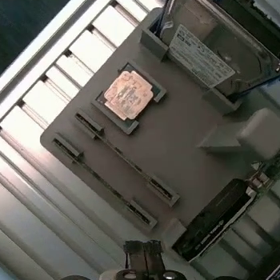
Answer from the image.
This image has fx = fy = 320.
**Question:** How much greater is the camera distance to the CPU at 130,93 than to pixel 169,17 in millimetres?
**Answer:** Approx. 66mm.

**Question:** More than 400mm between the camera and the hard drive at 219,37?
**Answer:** No.

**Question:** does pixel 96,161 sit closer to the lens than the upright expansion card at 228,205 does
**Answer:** No.

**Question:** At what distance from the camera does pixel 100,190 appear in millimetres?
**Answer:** Approx. 355mm.

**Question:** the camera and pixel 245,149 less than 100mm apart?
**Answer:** No.

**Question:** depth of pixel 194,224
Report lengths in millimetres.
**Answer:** Approx. 324mm.

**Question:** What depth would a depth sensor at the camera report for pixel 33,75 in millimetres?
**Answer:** Approx. 361mm.

